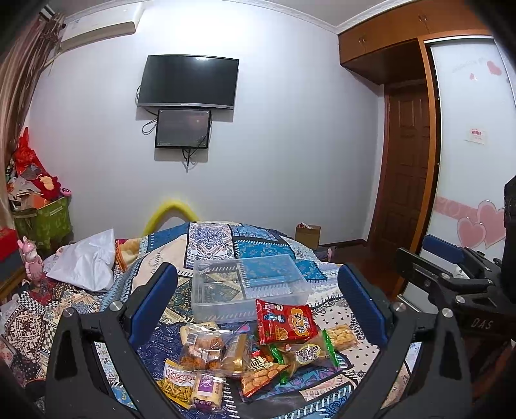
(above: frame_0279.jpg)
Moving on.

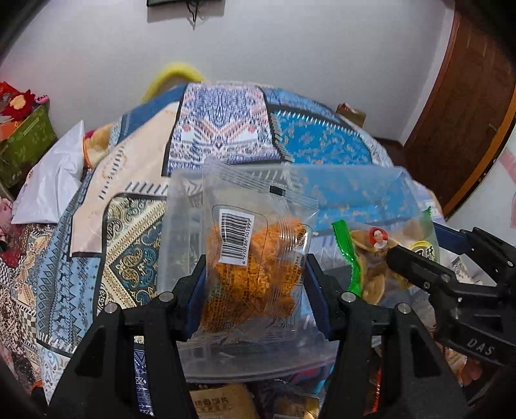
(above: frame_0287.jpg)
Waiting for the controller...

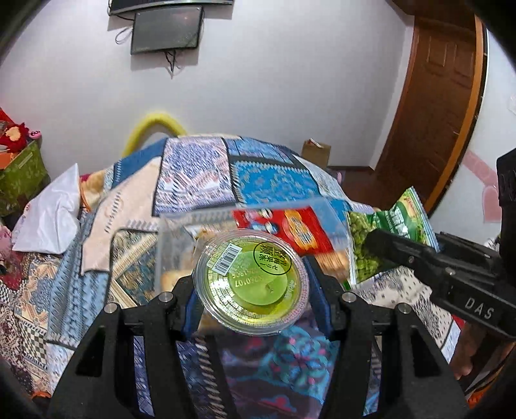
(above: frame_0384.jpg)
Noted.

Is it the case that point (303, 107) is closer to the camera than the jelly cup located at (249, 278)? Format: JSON {"value": false}
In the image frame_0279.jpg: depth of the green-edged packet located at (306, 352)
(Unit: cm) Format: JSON {"value_cm": 25}
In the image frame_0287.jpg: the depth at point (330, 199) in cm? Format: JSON {"value_cm": 25}
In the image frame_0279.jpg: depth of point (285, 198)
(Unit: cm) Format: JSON {"value_cm": 176}
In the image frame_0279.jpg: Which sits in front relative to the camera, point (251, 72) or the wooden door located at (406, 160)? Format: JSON {"value": "point (251, 72)"}
